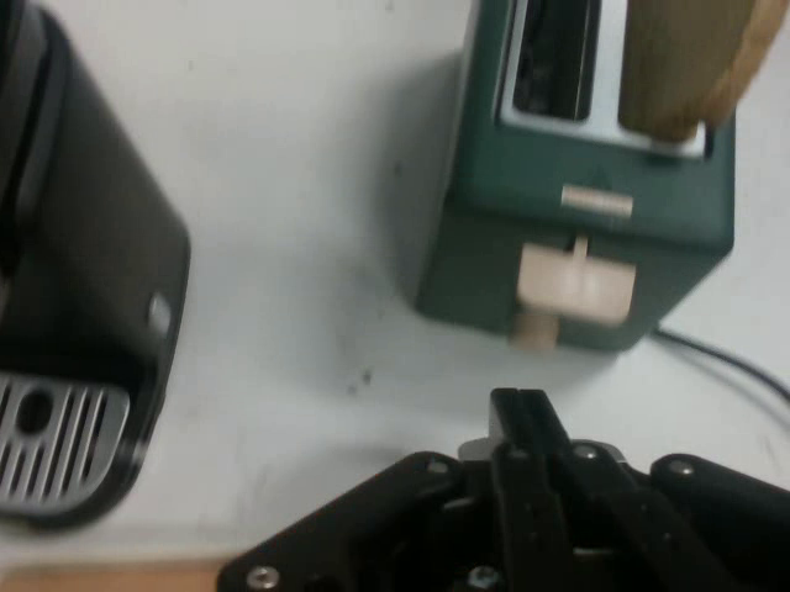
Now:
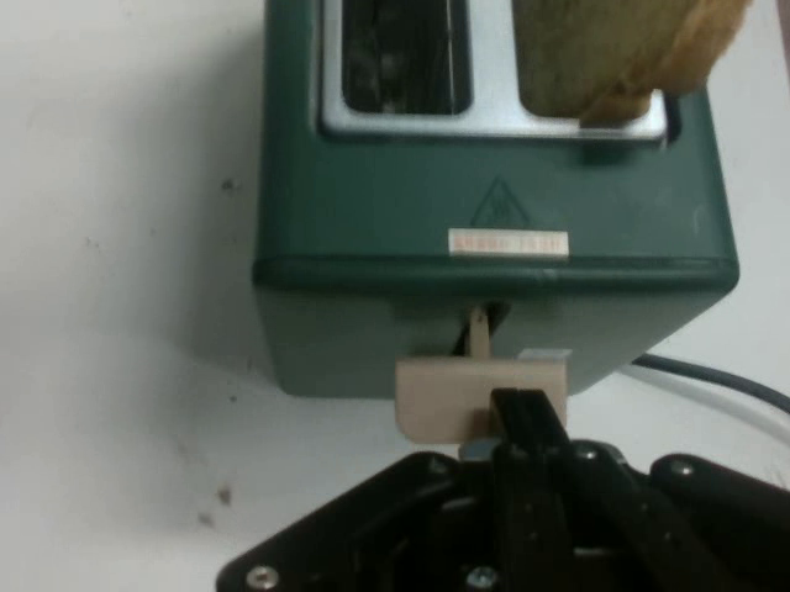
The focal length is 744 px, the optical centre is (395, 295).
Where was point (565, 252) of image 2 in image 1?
[630, 211]
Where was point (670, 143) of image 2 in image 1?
[706, 160]
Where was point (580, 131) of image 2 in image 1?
[651, 145]
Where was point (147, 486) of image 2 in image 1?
[317, 361]
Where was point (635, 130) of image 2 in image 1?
[685, 149]
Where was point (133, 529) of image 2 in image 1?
[305, 387]
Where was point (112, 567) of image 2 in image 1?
[288, 408]
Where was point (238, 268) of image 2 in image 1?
[395, 230]
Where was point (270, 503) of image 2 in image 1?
[397, 388]
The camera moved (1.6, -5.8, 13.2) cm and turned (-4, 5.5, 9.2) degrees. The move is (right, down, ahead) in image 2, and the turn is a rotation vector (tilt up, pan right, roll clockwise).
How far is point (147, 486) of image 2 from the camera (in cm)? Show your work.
Same point in image 1: (317, 361)
Lens distortion: small
With the camera's turn undone = (317, 361) rotated by (4, -5.5, -9.2) degrees = (252, 327)
Shift in y = 327 - 486 = -159 px
Pixels from centre = 327 - 295 = 32 px
Depth = (focal length × move down - pixels from centre × move ahead) / shift = (744 × (-5.8) - 32 × 13.2) / (-159) = (-4315.2 - 422.4) / (-159) = -4737.6 / (-159) = 29.8 cm
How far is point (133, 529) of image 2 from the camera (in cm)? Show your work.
Same point in image 1: (305, 387)
Lens distortion: small
With the camera's turn undone = (305, 387) rotated by (4, -5.5, -9.2) degrees = (245, 355)
Shift in y = 355 - 529 = -174 px
Pixels from centre = 355 - 295 = 60 px
Depth = (focal length × move down - pixels from centre × move ahead) / shift = (744 × (-5.8) - 60 × 13.2) / (-174) = (-4315.2 - 792) / (-174) = -5107.2 / (-174) = 29.4 cm
